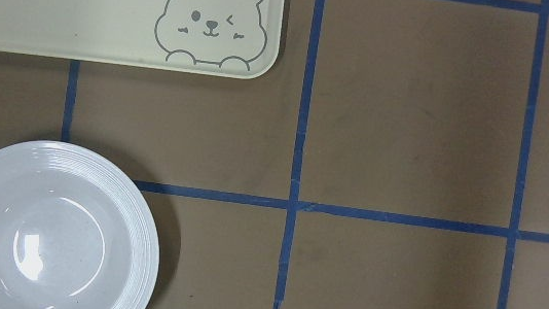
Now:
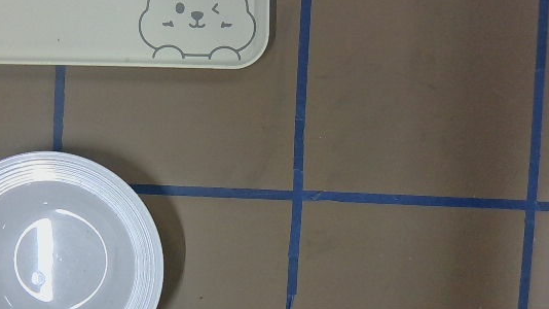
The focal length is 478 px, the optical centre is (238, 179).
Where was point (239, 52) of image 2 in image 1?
[248, 63]
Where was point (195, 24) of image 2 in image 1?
[209, 32]
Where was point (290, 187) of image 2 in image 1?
[286, 197]
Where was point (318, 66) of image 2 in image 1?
[322, 83]
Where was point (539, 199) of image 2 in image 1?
[520, 228]
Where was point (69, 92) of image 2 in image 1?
[81, 86]
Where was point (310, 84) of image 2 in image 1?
[314, 100]
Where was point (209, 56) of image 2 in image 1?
[219, 64]
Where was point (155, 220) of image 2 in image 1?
[154, 218]
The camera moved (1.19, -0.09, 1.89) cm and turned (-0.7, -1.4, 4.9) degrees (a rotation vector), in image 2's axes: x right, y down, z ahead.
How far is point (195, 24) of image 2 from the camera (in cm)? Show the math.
Match in image 1: (209, 32)
Lens distortion: small
With the camera's turn undone = (209, 32) rotated by (0.7, 1.4, -4.9) degrees = (208, 28)
Parallax in x = 208 - 195 = 13 px
Pixels from centre = 208 - 238 = -30 px
Depth = (focal length * move right - pixels from centre * move ahead) / parallax = (478 * 1.19 - (-30) * 1.89) / 13 = (568.82 - (-56.7)) / 13 = 625.52 / 13 = 48.1 cm
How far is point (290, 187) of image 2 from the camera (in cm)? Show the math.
Match in image 1: (286, 197)
Lens distortion: small
With the camera's turn undone = (286, 197) rotated by (0.7, 1.4, -4.9) degrees = (299, 187)
Parallax in x = 299 - 290 = 9 px, too small to triangulate
Depth by eye: about 48.7 cm
